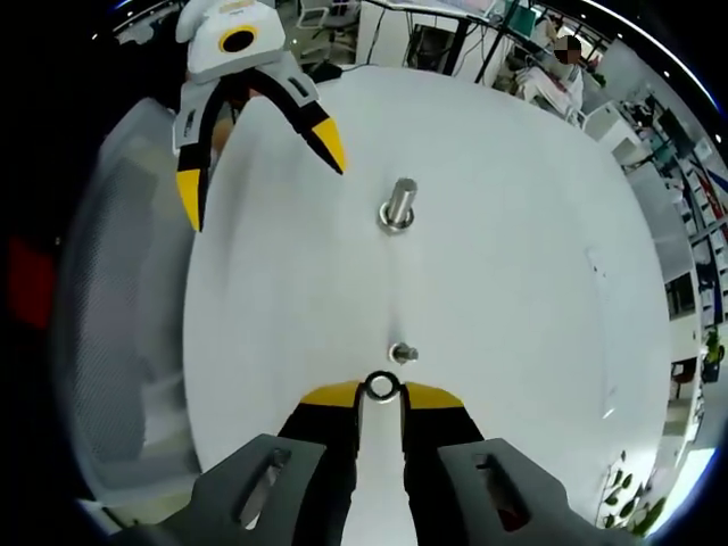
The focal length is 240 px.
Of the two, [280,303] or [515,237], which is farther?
[515,237]

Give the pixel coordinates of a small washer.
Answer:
(382, 387)

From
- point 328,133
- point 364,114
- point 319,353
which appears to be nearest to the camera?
point 328,133

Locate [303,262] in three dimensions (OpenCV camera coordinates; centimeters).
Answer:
(-6.7, -1.6, 22.9)

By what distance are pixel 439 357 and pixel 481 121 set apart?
406 mm

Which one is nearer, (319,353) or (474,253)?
(319,353)

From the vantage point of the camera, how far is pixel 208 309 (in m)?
0.205

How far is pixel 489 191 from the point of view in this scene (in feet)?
0.927

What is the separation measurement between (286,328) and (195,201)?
0.444ft

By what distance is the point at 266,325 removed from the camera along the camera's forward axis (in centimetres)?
20.8

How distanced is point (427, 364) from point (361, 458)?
11.2cm

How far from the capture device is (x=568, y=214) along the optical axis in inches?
11.75

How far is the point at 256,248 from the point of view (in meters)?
0.229

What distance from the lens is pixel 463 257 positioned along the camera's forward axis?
0.248 meters

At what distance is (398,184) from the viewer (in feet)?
0.617

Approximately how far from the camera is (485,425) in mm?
197

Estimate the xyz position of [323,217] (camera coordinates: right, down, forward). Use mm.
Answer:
(-51, -64, 246)

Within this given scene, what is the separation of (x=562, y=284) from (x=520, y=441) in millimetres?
211
